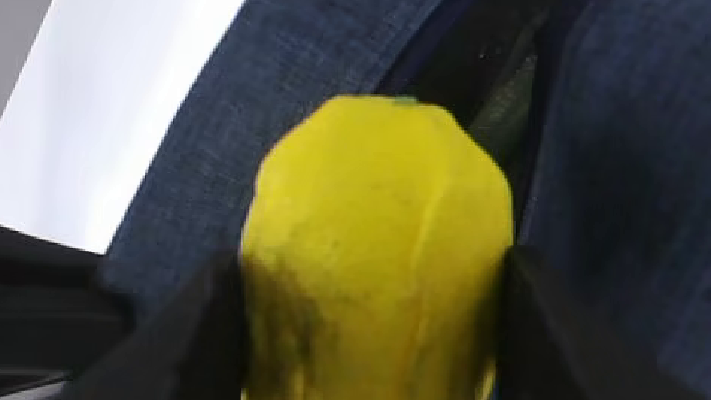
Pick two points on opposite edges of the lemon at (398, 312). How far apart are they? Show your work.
Physical size ≈ 3.8 cm
Edges: (245, 291), (496, 326)
Size in the image = √((496 − 245)² + (326 − 291)²) = 253 px
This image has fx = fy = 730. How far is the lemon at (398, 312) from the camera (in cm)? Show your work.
Distance from the camera = focal length × physical size / size in the image = 730 × 3.8 / 253 = 11.0 cm
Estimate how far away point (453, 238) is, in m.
0.104
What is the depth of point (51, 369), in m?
0.179
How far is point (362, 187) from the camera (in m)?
0.103
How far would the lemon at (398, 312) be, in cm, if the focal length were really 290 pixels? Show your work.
Distance from the camera = focal length × physical size / size in the image = 290 × 3.8 / 253 = 4.4 cm
